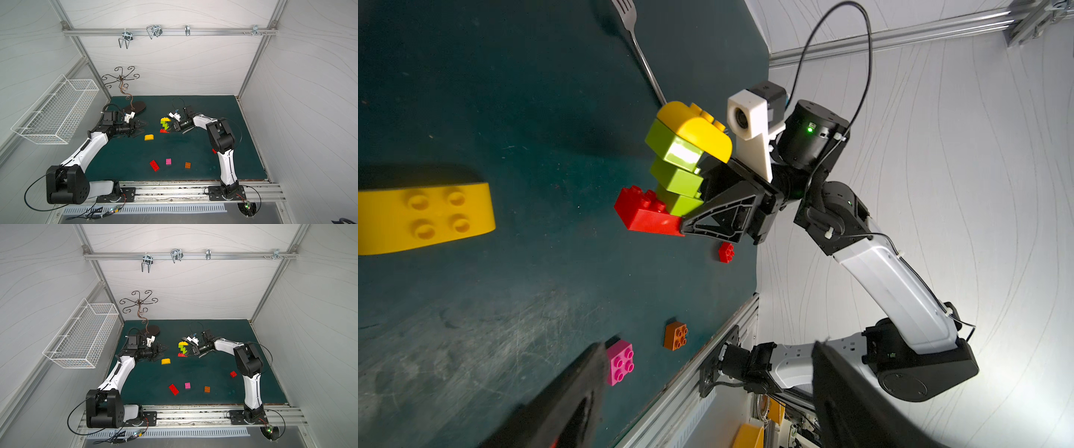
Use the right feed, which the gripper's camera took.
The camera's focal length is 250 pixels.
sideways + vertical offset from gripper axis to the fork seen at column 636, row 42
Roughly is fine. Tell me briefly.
Adjust 0.09m to the left and 0.12m up.

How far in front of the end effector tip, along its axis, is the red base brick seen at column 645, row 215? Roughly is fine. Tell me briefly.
0.12m.

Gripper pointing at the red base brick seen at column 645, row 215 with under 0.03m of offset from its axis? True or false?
false

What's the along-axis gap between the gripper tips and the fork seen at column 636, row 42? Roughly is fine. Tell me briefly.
Around 0.28m forward.

